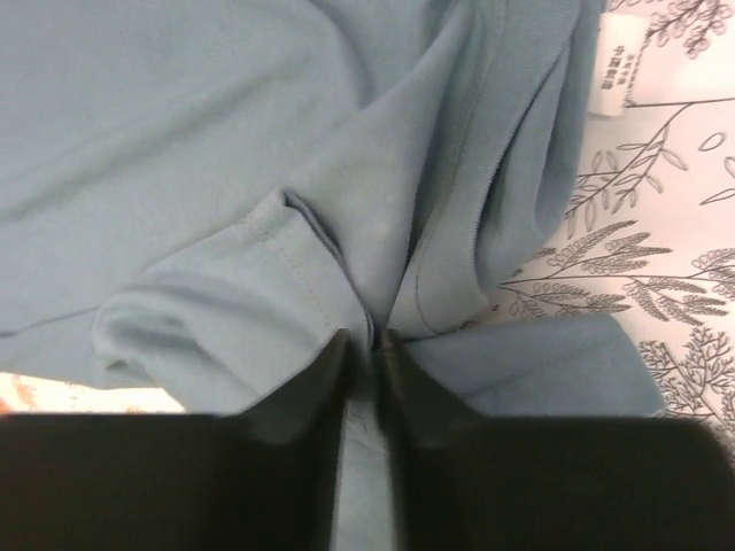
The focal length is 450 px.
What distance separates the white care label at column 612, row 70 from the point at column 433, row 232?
~0.068 metres
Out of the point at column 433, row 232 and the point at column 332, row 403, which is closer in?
The point at column 332, row 403
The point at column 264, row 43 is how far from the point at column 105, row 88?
~0.088 metres
